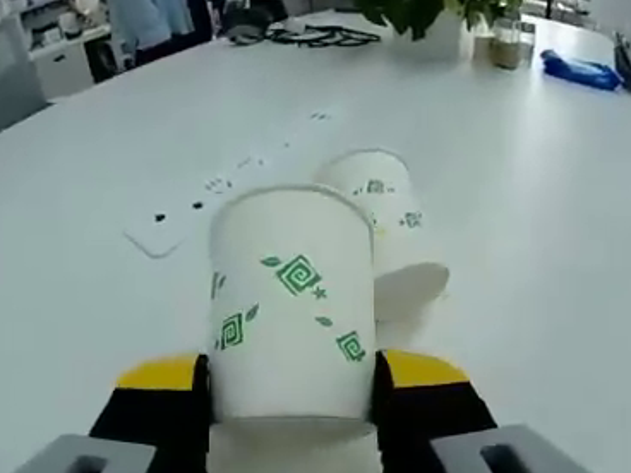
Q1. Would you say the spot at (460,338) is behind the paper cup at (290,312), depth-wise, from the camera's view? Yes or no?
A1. yes

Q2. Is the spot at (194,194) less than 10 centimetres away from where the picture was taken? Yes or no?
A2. no

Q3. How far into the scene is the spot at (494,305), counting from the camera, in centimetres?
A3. It's 20.6 centimetres away.

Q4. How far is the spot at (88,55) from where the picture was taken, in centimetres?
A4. The depth is 205.9 centimetres.

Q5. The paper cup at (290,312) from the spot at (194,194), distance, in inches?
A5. About 9.5 inches.

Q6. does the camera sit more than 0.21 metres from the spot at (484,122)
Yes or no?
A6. yes

